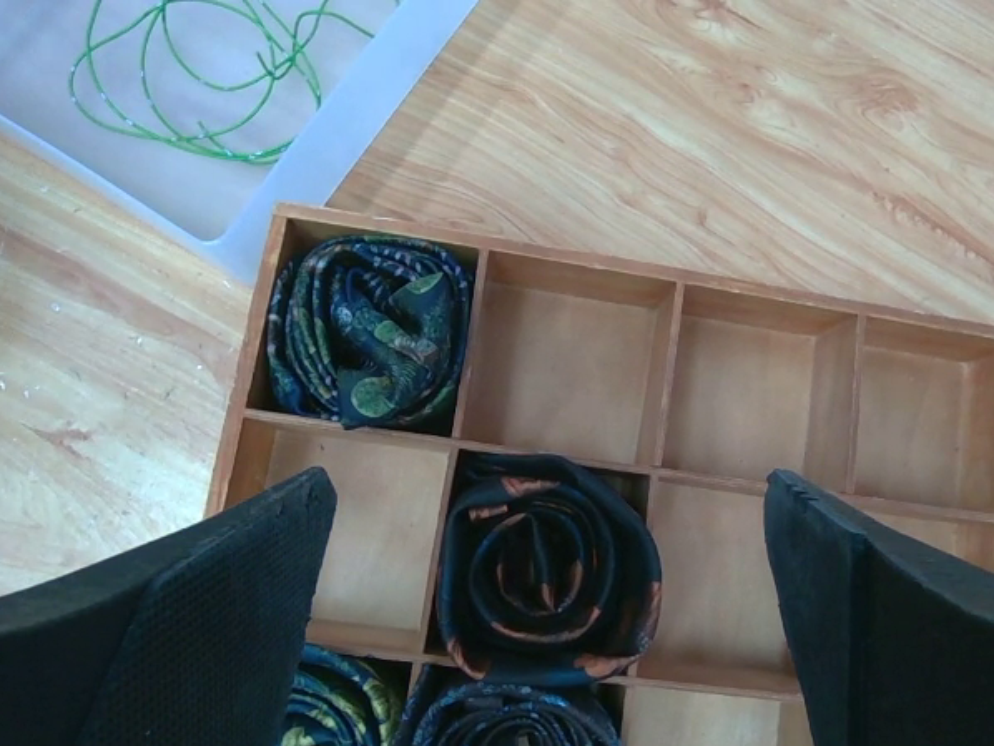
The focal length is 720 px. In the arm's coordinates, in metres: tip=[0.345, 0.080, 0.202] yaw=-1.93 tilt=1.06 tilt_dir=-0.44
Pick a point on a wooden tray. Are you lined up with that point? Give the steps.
Wooden tray: pixel (695, 381)
Spot straight below the gripper: (515, 508)
Error right in the picture ~ 0.089 m
Error up in the picture ~ 0.064 m
Picture right, in the arm's axes = (cos(yaw), sin(yaw)) = (cos(-1.93), sin(-1.93)) = (-0.352, -0.936)
Picture up, in the arm's axes = (-sin(yaw), cos(yaw)) = (0.936, -0.352)
Move = error right * picture right + error up * picture up = 0.089 * (-0.352, -0.936) + 0.064 * (0.936, -0.352) = (0.029, -0.106) m
Target = tip + move = (0.345, 0.080) + (0.029, -0.106) = (0.374, -0.026) m
Distance to move = sqrt(0.029**2 + (-0.106)**2) = 0.110 m
Lined up (within 0.02 m)? 0.110 >= 0.02, so no
